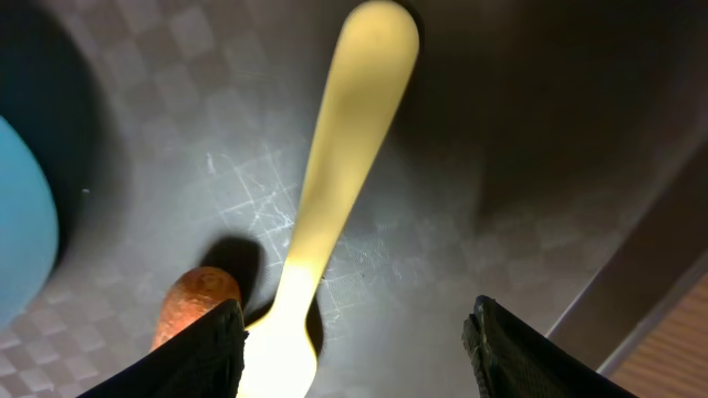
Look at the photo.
Q1. Estimate the camera's range to the point at (x=322, y=145).
A1. 11.4cm

Q2. Estimate the distance from the camera to the point at (x=676, y=94).
A2. 10.4cm

Q3. How far does the point at (x=303, y=321) lie from the point of view of this shot?
A3. 13.6cm

Q4. What's the range from the camera to the point at (x=309, y=212)?
A4. 12.2cm

Q5. How far is the point at (x=45, y=139) from me, looking through this camera?
A5. 12.3cm

Q6. the depth at the point at (x=679, y=176)?
A6. 11.0cm

Q7. What distance separates the point at (x=52, y=34) from the point at (x=679, y=176)?
A7. 20.2cm

Q8. Need depth of the point at (x=52, y=34) from the camera.
A8. 11.2cm

